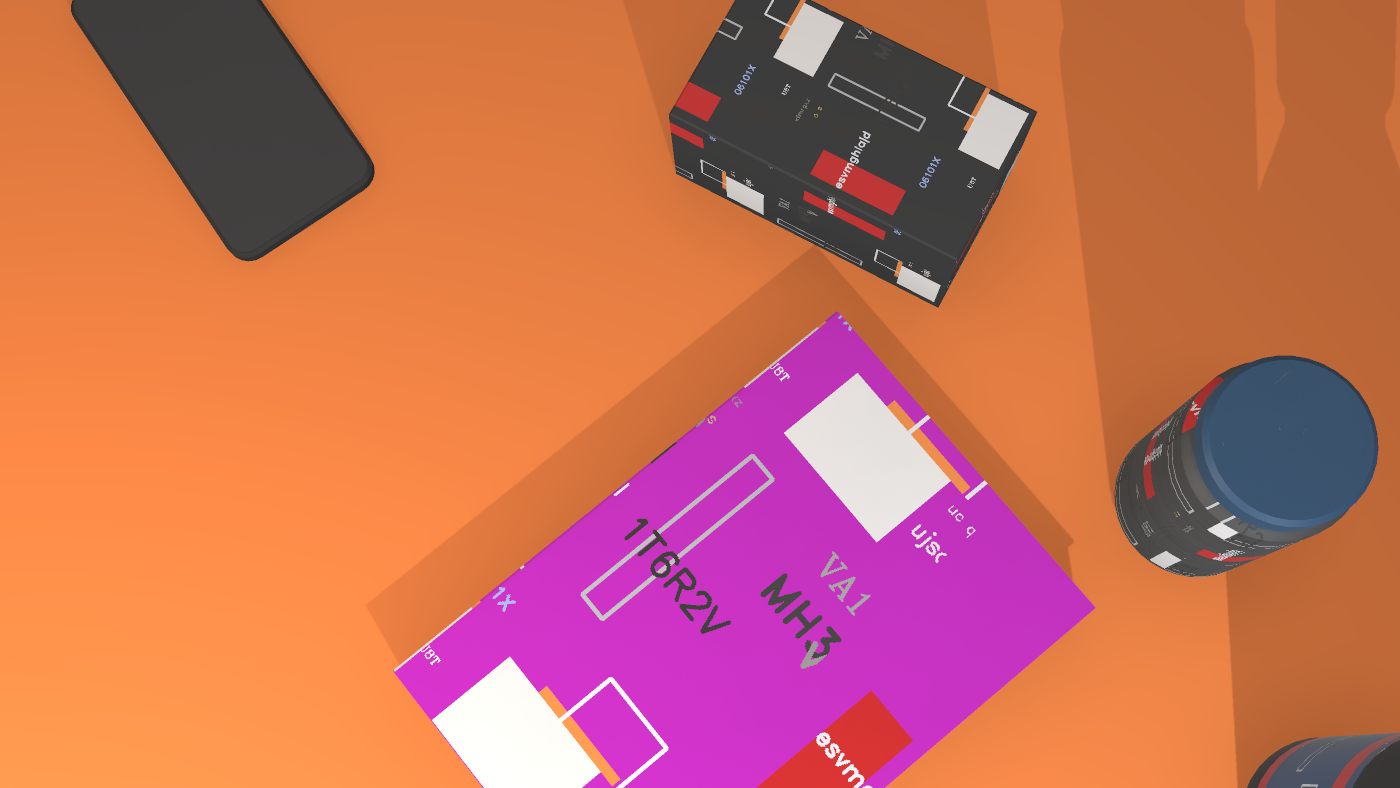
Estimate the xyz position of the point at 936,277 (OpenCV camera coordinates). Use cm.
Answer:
(9.4, -4.6, 69.3)

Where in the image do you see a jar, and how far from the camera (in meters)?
(1247, 467), 0.574 meters

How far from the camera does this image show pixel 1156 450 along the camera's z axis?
63.6 centimetres

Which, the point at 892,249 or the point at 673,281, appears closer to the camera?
the point at 892,249

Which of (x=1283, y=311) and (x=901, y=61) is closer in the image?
(x=901, y=61)

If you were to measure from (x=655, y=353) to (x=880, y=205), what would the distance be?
0.397 feet

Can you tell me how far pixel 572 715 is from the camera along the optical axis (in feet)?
2.21

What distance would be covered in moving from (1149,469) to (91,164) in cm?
46.1

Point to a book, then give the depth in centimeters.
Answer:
(756, 603), 68.1 centimeters

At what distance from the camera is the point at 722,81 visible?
678 mm

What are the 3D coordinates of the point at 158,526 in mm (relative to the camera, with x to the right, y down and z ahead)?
(-223, 55, 719)

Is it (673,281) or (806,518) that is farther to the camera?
(673,281)

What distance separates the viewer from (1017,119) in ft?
2.20

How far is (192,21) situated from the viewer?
75.7 centimetres

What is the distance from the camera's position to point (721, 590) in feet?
2.24

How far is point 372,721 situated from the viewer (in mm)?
700

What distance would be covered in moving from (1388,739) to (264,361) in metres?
0.46

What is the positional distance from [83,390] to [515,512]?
0.625ft

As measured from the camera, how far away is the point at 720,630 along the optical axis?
2.229 ft
